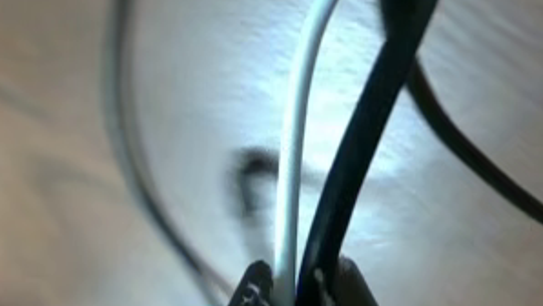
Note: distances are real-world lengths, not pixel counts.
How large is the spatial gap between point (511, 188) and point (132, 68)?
0.157 metres

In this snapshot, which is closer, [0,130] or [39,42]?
[39,42]

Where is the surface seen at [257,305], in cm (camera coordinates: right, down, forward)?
(-0.2, 2.0, 8.1)

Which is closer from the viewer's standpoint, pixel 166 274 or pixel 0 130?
pixel 166 274

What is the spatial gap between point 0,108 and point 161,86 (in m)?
0.116

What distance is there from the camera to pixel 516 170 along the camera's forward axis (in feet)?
0.606

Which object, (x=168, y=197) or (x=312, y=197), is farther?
(x=168, y=197)

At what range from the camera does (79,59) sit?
26.6 cm

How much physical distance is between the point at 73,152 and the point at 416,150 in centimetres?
17.7

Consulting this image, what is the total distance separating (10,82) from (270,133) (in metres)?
0.152

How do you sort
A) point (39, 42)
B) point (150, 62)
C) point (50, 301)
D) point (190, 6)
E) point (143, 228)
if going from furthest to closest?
point (50, 301)
point (143, 228)
point (39, 42)
point (150, 62)
point (190, 6)

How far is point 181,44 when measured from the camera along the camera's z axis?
23.2cm

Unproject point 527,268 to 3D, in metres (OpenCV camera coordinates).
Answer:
(0.086, 0.039, 0.198)

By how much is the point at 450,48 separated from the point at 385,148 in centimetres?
4.4

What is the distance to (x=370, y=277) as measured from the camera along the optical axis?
0.235 metres

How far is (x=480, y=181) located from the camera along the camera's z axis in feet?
0.632

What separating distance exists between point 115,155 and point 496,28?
0.184m

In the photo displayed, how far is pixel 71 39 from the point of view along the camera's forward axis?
10.35 inches

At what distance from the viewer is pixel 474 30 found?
171mm

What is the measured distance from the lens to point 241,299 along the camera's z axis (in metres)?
0.083

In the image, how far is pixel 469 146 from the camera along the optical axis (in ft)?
0.620

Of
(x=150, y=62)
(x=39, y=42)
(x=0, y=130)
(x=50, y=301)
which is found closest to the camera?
(x=150, y=62)

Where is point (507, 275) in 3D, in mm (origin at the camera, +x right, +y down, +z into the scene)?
(81, 42, 203)
